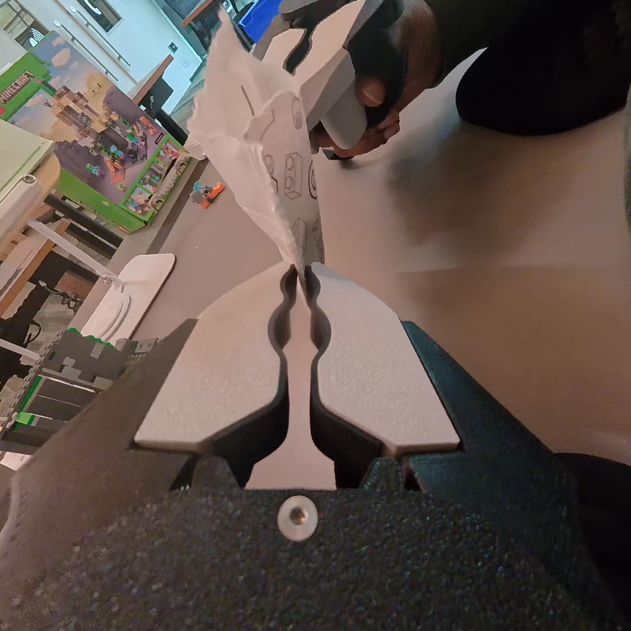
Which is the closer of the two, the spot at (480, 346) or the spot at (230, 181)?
the spot at (230, 181)
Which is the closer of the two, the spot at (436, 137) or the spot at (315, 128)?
the spot at (315, 128)
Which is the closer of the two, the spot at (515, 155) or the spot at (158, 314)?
the spot at (515, 155)
